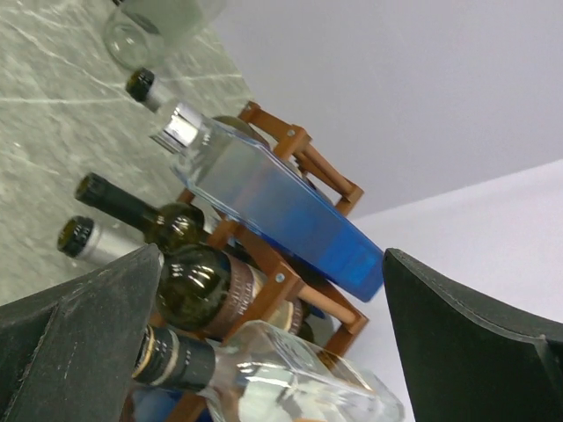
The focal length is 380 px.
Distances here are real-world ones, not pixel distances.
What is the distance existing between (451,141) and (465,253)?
0.221 metres

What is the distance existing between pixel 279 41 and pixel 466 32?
1.037 ft

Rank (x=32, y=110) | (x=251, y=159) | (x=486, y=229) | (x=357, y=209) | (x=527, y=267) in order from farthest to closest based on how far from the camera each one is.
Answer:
(x=357, y=209), (x=486, y=229), (x=527, y=267), (x=32, y=110), (x=251, y=159)

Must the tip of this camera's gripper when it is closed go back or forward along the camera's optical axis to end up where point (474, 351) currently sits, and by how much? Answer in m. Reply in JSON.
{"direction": "back", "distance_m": 0.072}

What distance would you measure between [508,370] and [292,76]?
718 mm

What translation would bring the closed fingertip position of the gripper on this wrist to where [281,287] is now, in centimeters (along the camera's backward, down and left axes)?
(-14.7, 4.1, -0.4)

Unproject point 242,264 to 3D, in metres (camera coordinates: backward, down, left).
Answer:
(-0.340, 0.047, 0.035)

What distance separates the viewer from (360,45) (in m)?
0.655

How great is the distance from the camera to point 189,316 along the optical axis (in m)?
0.303

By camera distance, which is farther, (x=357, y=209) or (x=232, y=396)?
(x=357, y=209)

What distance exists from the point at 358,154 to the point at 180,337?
0.605 m

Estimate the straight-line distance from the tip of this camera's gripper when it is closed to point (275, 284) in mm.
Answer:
156

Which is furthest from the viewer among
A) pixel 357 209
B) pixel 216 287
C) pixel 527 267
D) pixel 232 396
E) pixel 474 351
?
pixel 357 209

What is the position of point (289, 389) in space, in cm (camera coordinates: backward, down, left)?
(-24.8, 11.6, -0.5)

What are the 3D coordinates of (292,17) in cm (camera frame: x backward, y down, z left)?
(-67.0, -34.3, -1.9)

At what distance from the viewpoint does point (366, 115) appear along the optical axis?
71.5 cm

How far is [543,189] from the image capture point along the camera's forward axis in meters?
0.599

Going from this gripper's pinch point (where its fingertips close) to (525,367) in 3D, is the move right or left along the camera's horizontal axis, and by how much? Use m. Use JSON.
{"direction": "right", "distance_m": 0.044}

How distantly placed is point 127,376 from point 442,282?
0.101m

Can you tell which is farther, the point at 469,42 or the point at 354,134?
the point at 354,134

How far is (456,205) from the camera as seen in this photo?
685 millimetres

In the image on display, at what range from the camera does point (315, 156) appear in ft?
1.308

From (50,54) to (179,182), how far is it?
214 millimetres

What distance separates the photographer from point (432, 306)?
10.0cm

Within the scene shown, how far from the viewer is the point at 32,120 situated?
40.4cm

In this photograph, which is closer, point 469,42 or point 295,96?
point 469,42

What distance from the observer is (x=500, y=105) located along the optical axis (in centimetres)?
62.6
